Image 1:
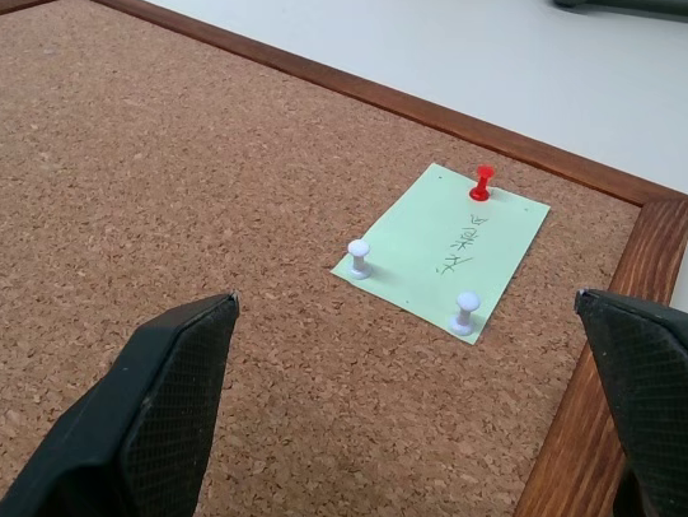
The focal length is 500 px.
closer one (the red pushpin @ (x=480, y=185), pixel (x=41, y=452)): pixel (x=41, y=452)
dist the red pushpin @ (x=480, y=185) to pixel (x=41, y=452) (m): 0.168
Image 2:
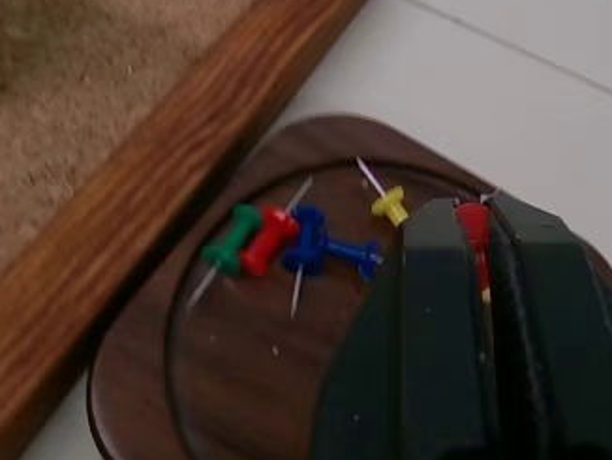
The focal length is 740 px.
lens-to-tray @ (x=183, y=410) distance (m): 0.132
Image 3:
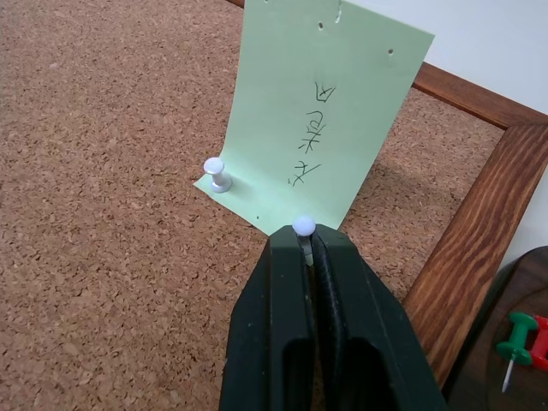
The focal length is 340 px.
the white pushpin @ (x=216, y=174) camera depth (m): 0.109
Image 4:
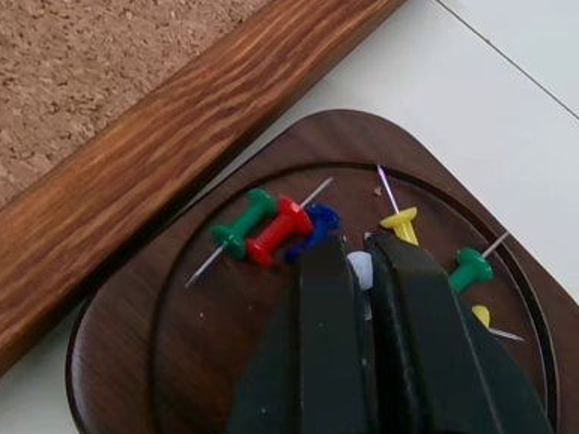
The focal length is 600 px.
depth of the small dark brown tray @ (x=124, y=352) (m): 0.098
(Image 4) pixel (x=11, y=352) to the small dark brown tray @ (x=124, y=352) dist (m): 0.017
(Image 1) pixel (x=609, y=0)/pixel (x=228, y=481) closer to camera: pixel (x=228, y=481)
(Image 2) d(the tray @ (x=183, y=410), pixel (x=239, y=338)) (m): 0.016
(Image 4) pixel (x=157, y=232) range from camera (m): 0.110
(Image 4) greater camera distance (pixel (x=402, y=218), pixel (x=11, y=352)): pixel (x=402, y=218)
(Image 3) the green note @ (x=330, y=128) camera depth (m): 0.098
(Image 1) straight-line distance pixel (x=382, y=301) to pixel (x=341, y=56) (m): 0.205
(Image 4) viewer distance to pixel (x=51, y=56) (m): 0.113
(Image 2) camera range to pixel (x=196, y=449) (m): 0.129
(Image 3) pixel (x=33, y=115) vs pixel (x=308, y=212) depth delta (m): 0.026
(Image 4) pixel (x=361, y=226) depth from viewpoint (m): 0.122
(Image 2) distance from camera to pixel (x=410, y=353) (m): 0.065
